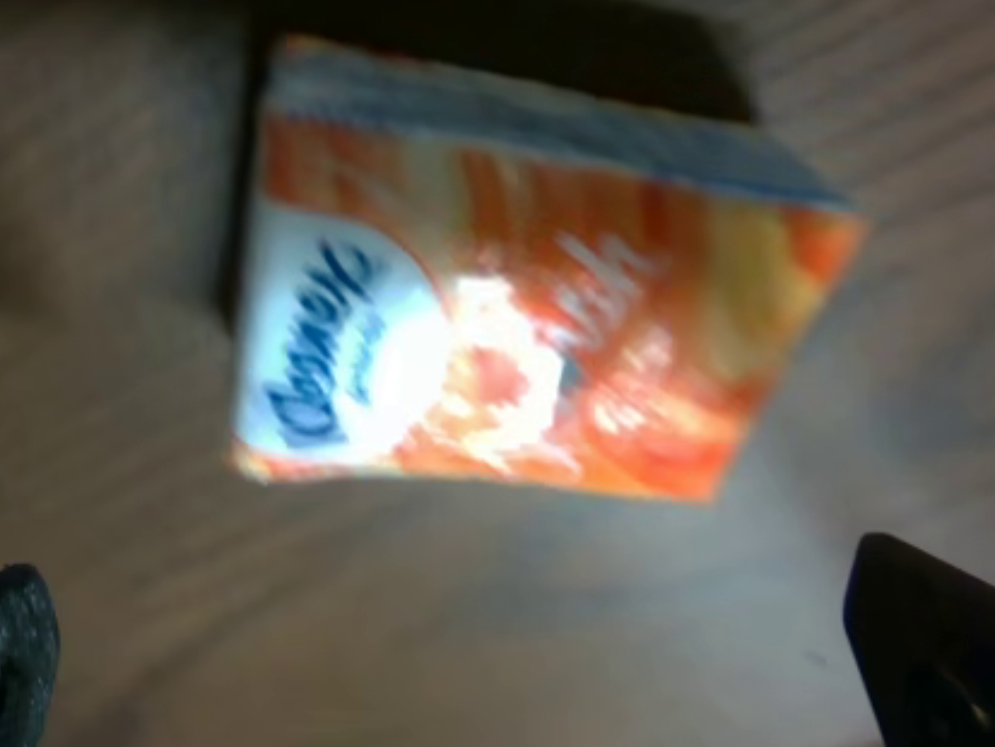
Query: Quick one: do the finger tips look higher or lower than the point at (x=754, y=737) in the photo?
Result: Higher.
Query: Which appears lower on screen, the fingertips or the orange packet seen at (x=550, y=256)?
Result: The fingertips.
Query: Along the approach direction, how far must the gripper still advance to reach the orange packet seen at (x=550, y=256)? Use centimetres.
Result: 1.6 cm.
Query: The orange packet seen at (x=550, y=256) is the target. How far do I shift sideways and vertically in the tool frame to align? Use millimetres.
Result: Right 14 mm / up 41 mm.
